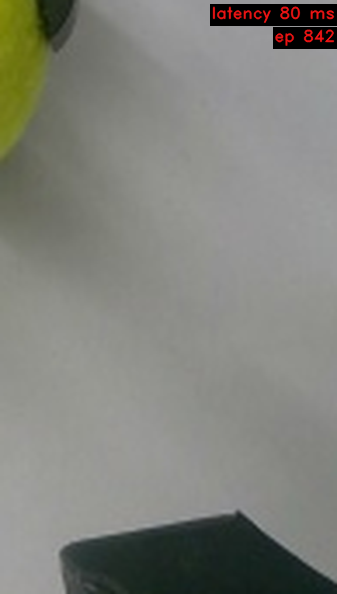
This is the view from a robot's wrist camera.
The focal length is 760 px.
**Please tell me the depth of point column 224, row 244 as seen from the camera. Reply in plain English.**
Point column 224, row 244 sits 19.1 cm from the camera.

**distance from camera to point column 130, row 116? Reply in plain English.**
Point column 130, row 116 is at a depth of 19.8 cm.

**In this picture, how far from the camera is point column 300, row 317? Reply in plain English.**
Along the camera's viewing axis, point column 300, row 317 is 18.8 cm out.

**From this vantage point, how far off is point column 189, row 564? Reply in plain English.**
Along the camera's viewing axis, point column 189, row 564 is 7.9 cm out.

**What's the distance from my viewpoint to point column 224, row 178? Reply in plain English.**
From the viewpoint of this photo, point column 224, row 178 is 19.5 cm away.

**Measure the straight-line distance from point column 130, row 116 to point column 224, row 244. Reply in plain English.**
The actual distance between point column 130, row 116 and point column 224, row 244 is close to 4.3 cm.

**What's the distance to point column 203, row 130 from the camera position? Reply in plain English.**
The z-distance from the camera to point column 203, row 130 is 19.8 cm.

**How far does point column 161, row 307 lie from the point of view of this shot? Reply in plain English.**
The depth of point column 161, row 307 is 18.8 cm.

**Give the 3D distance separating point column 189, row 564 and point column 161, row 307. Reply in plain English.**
As the crow flies, point column 189, row 564 to point column 161, row 307 is 11.2 cm.

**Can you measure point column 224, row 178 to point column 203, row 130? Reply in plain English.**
Going straight from point column 224, row 178 to point column 203, row 130 covers 1.5 cm.

